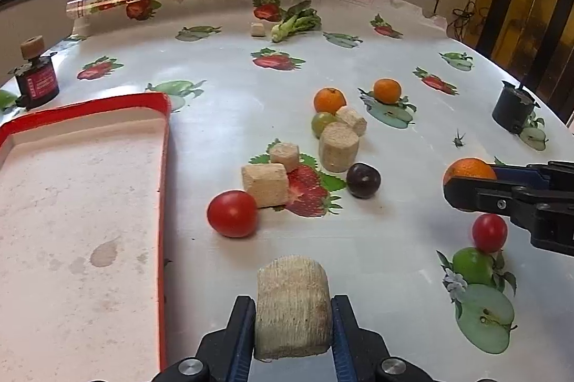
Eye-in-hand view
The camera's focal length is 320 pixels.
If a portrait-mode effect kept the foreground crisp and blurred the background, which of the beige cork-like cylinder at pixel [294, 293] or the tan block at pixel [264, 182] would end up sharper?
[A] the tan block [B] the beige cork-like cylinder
B
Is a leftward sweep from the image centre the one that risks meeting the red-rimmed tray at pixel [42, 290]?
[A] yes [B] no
A
